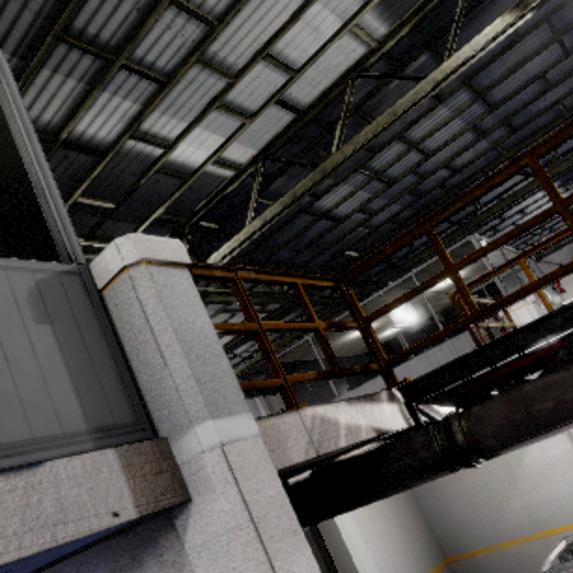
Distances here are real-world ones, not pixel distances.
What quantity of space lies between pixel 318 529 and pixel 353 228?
8097 mm

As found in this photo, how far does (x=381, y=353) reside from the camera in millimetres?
6448

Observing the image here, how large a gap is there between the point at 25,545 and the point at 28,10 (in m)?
5.94

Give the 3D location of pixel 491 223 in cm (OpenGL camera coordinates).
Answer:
(652, 184, -2176)

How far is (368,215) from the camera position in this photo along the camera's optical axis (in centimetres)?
1608

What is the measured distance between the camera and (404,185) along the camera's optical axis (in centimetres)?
1542

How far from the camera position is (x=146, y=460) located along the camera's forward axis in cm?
313

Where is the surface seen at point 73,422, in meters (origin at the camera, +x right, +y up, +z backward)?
(-1.11, -0.71, -2.92)

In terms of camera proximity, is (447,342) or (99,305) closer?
(99,305)

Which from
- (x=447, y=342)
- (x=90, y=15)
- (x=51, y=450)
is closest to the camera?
(x=51, y=450)

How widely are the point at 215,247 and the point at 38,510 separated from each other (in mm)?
11229

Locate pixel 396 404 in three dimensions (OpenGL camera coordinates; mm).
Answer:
(1070, -1211, -6144)

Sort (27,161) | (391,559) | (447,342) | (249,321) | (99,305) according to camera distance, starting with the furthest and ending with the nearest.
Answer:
(447,342) → (391,559) → (249,321) → (27,161) → (99,305)

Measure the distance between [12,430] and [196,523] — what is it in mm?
1204

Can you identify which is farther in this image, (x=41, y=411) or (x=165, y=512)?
(x=165, y=512)

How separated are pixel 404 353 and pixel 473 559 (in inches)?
346

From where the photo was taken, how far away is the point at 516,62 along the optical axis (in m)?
12.7

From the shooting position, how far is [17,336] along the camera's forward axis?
9.68 ft

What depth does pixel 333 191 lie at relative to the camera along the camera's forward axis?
13835 millimetres

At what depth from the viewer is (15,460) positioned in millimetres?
2536

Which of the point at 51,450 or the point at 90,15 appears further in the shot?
the point at 90,15

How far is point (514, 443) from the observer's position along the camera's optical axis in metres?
5.30

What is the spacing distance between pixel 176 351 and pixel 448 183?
14303 millimetres
